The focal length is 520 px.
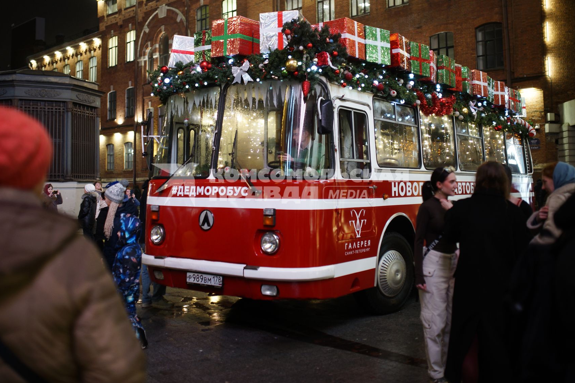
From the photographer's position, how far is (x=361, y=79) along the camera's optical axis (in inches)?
272

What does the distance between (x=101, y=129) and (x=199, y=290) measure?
3596 centimetres

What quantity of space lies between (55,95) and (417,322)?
1596 centimetres

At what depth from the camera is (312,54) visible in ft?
20.4

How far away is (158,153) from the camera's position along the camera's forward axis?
742 cm

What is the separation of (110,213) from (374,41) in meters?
4.23

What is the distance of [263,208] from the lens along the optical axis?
6.10 meters

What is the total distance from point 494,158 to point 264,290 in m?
6.99

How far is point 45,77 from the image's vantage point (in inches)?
711

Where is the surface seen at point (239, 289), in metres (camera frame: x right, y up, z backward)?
(-0.57, -1.17, -6.19)

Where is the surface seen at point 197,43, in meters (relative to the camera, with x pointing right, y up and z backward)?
(-1.24, 2.05, -7.11)

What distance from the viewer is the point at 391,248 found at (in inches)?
293

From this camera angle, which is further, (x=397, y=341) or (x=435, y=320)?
(x=397, y=341)

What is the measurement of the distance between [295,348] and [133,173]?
32686 mm

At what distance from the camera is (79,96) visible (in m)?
18.8

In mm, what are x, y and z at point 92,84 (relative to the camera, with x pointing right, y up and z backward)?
(-7420, 4061, -19537)

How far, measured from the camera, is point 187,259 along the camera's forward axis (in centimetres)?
658

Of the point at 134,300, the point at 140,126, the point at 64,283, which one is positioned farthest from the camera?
the point at 140,126

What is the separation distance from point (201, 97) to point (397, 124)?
2964 millimetres

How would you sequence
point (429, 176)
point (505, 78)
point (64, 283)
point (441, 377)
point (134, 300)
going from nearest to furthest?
point (64, 283) < point (441, 377) < point (134, 300) < point (429, 176) < point (505, 78)

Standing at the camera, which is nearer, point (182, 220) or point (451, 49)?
point (182, 220)

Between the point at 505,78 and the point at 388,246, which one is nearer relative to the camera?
the point at 388,246

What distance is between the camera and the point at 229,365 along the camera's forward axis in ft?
17.4
